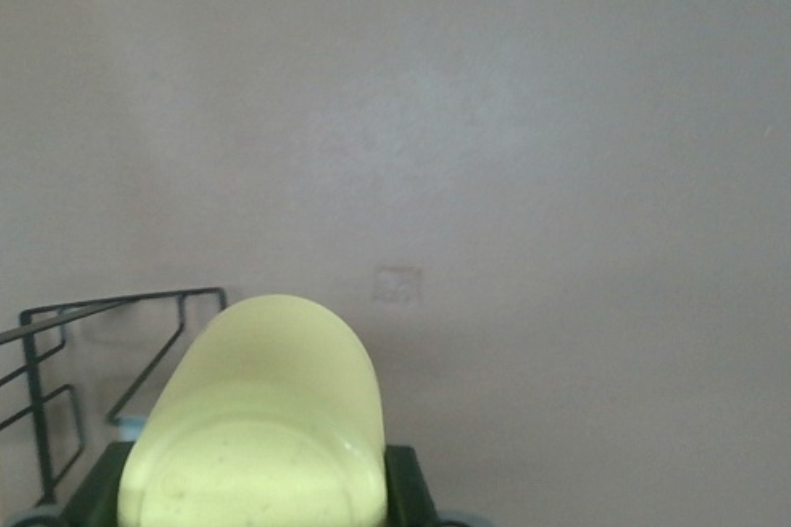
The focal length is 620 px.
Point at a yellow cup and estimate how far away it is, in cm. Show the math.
Position in the image: (254, 489)
Edge pixels: (127, 461), (381, 461)
Span in the image = 381 − 127 = 254 px
Actual span ≈ 5.4 cm
Distance = focal length × actual span ÷ span in the image = 620 × 5.4 ÷ 254 = 13.2 cm
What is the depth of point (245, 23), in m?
0.385
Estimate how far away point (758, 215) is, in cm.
36.4
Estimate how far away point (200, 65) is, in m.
0.388
